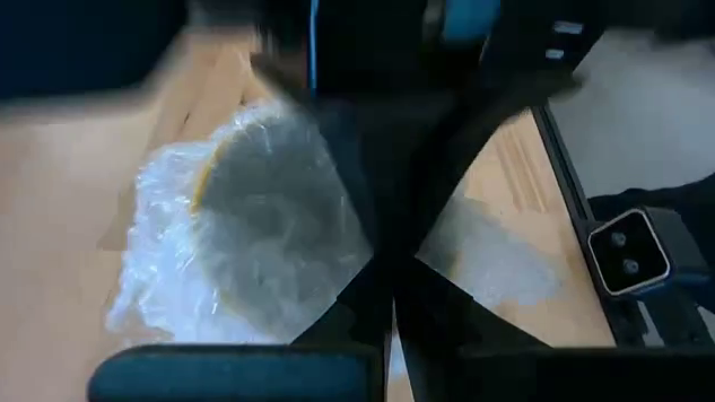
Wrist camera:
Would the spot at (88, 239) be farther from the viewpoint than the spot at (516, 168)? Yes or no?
No
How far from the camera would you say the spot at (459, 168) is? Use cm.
That's 10cm.
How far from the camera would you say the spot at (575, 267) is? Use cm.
The depth is 25cm.
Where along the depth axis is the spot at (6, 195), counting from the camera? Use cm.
21cm from the camera.
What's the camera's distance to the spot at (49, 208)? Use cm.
Roughly 21cm from the viewpoint.
